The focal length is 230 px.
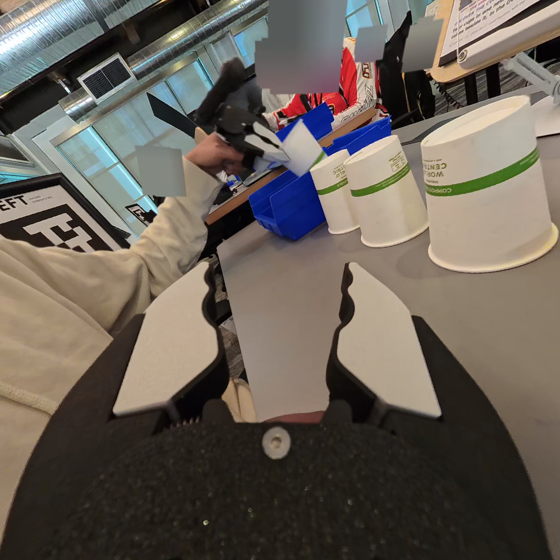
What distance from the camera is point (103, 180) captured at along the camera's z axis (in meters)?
4.389

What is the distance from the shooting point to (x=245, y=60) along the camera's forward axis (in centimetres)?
411.7

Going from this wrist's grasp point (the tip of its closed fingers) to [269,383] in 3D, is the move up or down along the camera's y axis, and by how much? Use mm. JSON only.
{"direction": "down", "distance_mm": 108}

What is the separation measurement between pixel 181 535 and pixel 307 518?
0.81 inches

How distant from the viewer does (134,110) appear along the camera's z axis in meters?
4.209

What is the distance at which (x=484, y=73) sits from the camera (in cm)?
284.3

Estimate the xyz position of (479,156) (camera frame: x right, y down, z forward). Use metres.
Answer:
(0.136, -0.084, 0.160)

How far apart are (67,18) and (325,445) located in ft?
12.606

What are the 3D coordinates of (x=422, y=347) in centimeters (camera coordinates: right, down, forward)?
(4.6, 2.2, 7.6)

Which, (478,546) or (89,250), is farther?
(89,250)

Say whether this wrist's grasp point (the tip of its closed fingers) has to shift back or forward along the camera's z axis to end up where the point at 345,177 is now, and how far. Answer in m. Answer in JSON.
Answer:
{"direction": "forward", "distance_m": 0.209}

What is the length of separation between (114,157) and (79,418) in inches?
225.46

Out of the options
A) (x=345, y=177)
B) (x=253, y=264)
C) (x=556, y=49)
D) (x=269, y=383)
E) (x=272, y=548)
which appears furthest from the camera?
(x=556, y=49)

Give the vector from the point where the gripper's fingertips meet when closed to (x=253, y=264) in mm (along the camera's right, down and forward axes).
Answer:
(-55, -24, 355)

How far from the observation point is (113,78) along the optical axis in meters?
3.339

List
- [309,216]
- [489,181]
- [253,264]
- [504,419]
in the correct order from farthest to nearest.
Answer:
[253,264] > [309,216] > [489,181] > [504,419]

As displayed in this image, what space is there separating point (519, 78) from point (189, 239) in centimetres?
422.1

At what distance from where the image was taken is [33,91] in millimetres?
3468

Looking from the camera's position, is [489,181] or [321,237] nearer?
[489,181]

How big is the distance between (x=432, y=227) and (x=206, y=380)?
0.780ft

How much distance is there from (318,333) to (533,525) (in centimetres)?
19.9

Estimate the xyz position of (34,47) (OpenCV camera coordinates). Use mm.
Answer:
(-2342, -2214, 2239)

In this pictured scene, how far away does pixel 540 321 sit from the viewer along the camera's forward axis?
14.9 centimetres

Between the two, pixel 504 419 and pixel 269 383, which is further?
pixel 269 383

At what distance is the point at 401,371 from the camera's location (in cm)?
6.8

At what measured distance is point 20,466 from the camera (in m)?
0.176

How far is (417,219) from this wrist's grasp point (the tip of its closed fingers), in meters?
0.224
